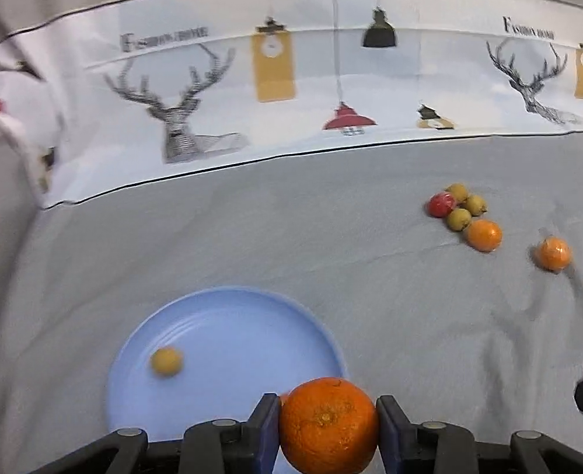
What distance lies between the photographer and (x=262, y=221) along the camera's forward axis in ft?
1.619

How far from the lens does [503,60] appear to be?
66.4 centimetres

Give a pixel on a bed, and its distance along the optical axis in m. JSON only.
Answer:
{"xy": [402, 284], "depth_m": 0.424}

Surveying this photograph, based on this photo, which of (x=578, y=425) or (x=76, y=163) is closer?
(x=578, y=425)

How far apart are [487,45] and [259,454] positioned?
2.485 feet

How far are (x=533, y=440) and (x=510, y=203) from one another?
19.45 inches

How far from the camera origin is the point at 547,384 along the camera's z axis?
0.327 meters

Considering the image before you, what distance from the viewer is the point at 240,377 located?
1.150ft

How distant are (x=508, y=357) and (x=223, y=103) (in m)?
0.515

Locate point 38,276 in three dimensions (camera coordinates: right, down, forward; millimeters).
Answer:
(-295, 35, 443)

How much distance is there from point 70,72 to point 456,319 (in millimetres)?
603

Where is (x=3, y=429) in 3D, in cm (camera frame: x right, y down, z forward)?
(-26.7, 16.0, 30.1)

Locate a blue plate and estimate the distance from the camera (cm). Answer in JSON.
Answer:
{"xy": [239, 331], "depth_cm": 38.0}

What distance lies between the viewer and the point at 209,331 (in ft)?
1.251

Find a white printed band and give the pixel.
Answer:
(344,86)

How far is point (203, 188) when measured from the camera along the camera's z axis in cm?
54.1

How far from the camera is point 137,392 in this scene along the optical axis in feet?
1.097

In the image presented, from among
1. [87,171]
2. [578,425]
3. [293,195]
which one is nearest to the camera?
[578,425]

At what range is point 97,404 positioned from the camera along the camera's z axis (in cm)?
33.1

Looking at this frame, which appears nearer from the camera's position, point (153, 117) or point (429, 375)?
point (429, 375)
